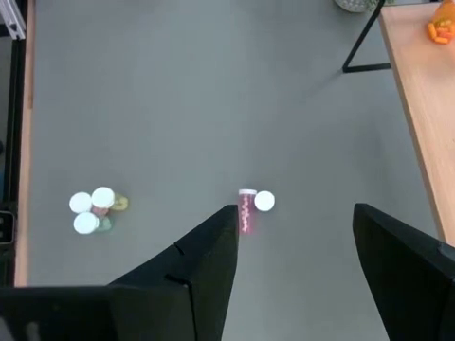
Would you need to subtract from the white cap near 81,204's x-coordinate to reach the centre's x?
[A] no [B] yes
Answer:
[A] no
Counting the white cap near 81,204 and the bottle near 443,29, how many lie further right in the image than the bottle near 443,29: none or one?
[A] none [B] one
Answer:
[A] none
After a pan to centre the bottle near 443,29 that stops halfway, on which side of centre does the bottle near 443,29 remain, right or left?
[A] right [B] left
Answer:
[A] right
Sweeping your gaze down the frame from its upper edge, which would you notice first, the bottle near 443,29 or the white cap near 81,204?
[A] the bottle [B] the white cap
Answer:
[A] the bottle
